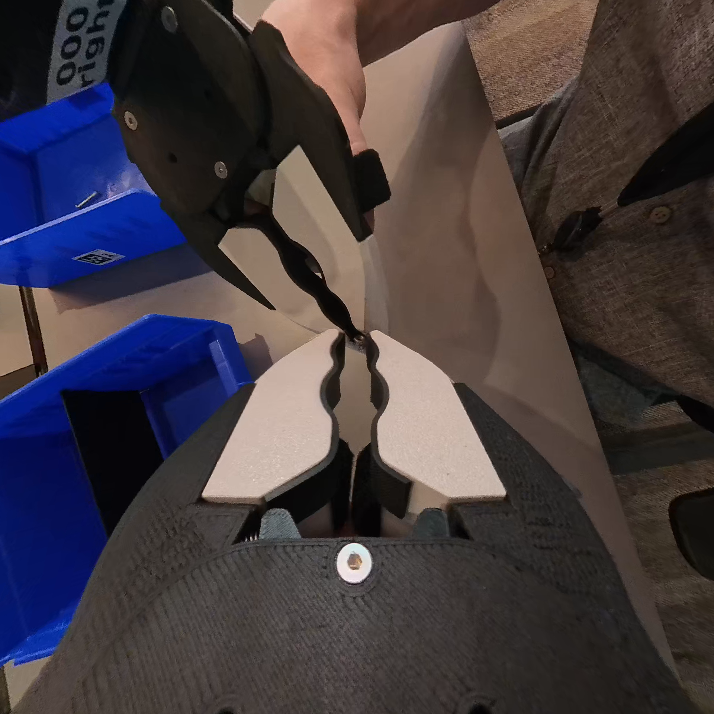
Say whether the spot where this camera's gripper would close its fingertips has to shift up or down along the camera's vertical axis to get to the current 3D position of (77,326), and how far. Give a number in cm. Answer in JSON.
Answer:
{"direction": "up", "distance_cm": 2.8}

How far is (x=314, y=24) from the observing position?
139mm

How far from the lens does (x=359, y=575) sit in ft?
0.17

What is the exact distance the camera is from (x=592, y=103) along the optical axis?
22.0cm

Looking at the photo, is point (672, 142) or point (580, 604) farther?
point (672, 142)

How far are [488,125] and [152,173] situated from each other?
0.913 ft

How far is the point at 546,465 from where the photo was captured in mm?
69

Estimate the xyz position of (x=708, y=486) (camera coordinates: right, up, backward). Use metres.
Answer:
(0.946, -0.348, -0.807)

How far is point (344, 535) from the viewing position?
0.29m

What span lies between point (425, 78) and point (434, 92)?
0.66 inches

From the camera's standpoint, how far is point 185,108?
0.11m

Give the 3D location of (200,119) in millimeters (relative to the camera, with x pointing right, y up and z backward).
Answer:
(-58, 88, -111)

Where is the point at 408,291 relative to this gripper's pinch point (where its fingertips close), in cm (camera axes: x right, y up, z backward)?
(4.9, 5.2, -13.9)

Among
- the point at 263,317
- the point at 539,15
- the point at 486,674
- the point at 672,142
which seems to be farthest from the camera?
the point at 539,15

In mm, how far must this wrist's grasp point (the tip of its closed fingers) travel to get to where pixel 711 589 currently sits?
1314

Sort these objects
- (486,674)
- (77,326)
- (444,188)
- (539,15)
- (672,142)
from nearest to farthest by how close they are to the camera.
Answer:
(486,674) < (672,142) < (444,188) < (77,326) < (539,15)

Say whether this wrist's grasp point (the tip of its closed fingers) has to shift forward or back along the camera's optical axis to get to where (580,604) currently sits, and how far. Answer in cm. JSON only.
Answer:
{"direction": "back", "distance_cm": 9.6}

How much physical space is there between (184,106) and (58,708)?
157 mm

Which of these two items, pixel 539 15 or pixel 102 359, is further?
pixel 539 15

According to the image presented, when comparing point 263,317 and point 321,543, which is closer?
point 321,543

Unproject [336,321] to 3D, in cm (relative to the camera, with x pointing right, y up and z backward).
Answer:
(-1.0, 1.7, -14.5)

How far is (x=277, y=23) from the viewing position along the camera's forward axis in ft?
0.46

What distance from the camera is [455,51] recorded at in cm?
27.4

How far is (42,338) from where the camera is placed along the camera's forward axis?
38.9 centimetres

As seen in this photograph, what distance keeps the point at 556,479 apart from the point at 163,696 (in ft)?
0.25

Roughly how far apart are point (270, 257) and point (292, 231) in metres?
0.02

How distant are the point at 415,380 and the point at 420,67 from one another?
338mm
